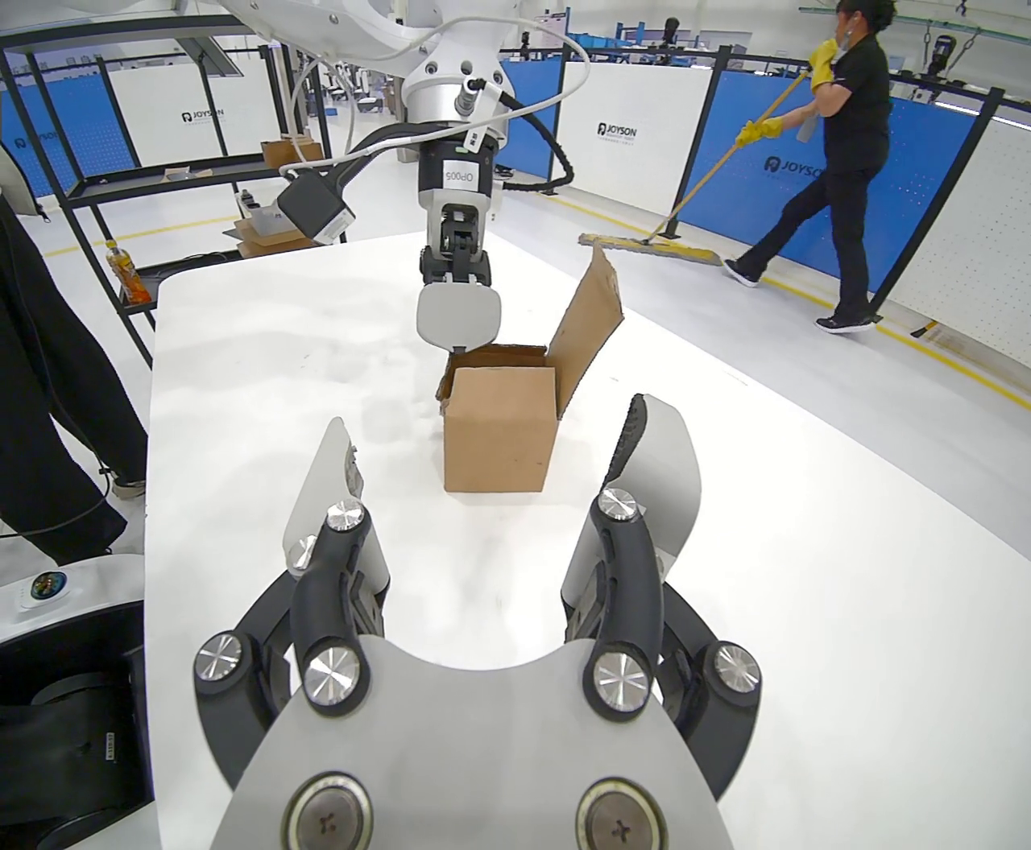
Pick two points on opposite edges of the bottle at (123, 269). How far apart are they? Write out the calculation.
Actual size ≈ 19.6 cm
Opposite edges: (109, 241), (141, 303)
Size in the image = sqrt((141 - 109)^2 + (303 - 241)^2) = 70 px
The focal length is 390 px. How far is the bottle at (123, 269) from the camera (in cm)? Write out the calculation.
Depth = focal length * actual size / size in the image = 390 * 19.6 / 70 = 109.2 cm
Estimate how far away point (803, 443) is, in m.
0.36
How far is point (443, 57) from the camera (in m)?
0.22
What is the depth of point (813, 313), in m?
2.00
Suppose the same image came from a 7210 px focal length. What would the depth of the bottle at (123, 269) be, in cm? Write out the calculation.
Depth = focal length * actual size / size in the image = 7210 * 19.6 / 70 = 2018.8 cm
